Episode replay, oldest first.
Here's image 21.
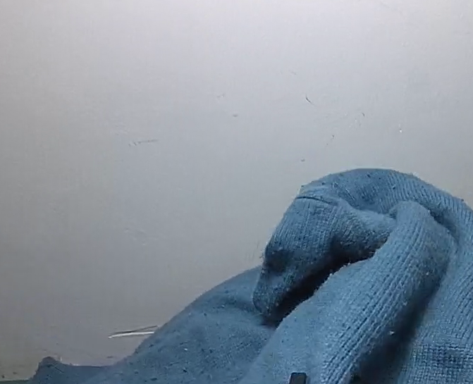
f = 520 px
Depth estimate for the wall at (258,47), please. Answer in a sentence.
The camera is 30.7 cm from the wall at (258,47).
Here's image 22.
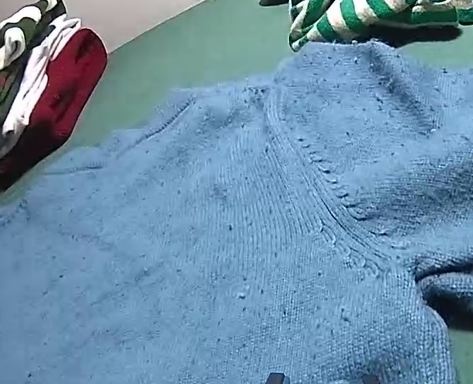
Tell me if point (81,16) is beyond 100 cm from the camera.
No
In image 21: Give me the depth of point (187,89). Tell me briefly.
Somewhere near 31.8 cm.
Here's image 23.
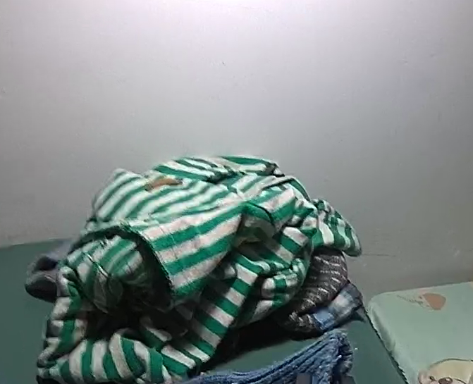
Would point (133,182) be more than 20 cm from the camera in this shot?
Yes
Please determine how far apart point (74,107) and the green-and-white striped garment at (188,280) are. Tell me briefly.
Roughly 29.5 cm in a straight line.
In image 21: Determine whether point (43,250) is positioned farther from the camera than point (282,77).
Yes
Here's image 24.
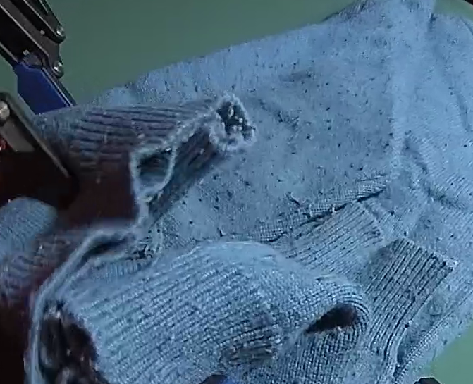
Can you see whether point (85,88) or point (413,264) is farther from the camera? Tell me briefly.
Farther: point (85,88)
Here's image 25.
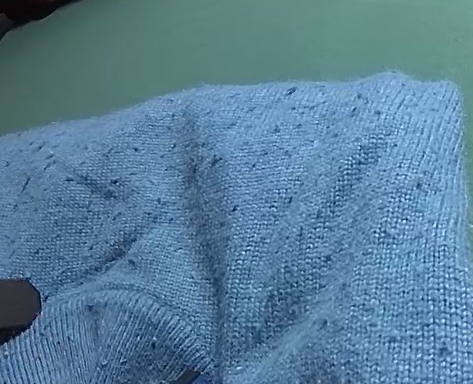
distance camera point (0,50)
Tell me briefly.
Close to 53.8 cm.
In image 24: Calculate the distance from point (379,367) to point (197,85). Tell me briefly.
About 19.4 cm, straight-line.
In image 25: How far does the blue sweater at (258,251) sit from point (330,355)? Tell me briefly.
Roughly 4.1 cm in a straight line.
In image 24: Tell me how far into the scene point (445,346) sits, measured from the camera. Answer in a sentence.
It's about 22.1 cm away.
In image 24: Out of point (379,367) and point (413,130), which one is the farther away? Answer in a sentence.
It would be point (413,130).
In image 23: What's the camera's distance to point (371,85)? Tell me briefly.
Approximately 62.3 cm.
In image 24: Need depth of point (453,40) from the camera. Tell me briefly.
40.2 cm or so.
